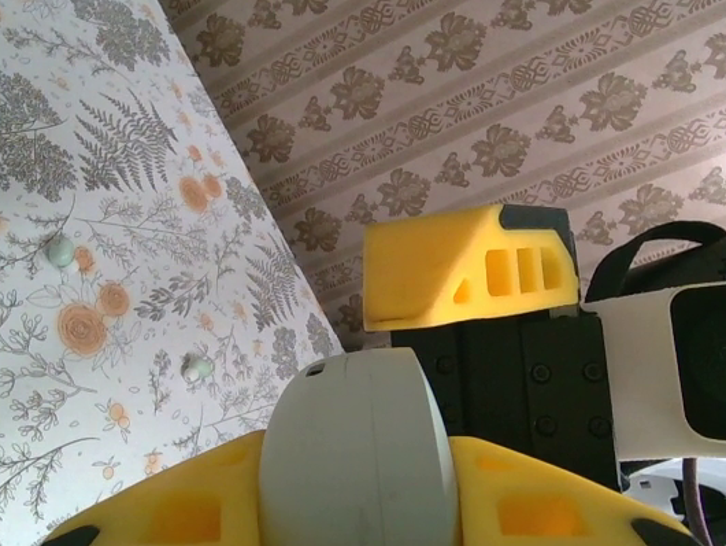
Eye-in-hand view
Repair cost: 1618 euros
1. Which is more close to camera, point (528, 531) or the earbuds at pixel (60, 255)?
point (528, 531)
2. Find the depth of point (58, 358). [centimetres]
35.9
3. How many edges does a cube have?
12
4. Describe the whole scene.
A robot gripper with yellow and black parts holds or sits right behind a rounded pale grey object at the bottom of the view. On the left is a white surface printed with grey ferns, branches and orange flowers, with two small pale green and white items lying on it. Behind it is a beige and brown wall covering with floral stripes.
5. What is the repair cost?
1618 euros
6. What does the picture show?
A yellow and black gripper with a rounded pale grey object between its fingers, beside a botanical-print surface with two small pale green items on it.
